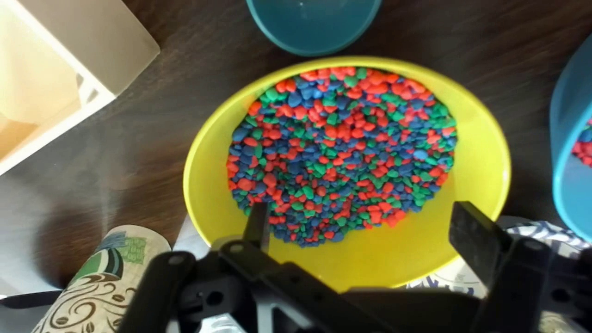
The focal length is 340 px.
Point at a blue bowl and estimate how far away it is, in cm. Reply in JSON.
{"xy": [570, 114], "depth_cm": 16.2}
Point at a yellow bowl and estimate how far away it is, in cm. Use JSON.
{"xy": [385, 255], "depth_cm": 24.8}
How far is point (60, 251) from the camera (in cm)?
34.1
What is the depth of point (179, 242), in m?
0.323
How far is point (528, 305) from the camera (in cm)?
8.0
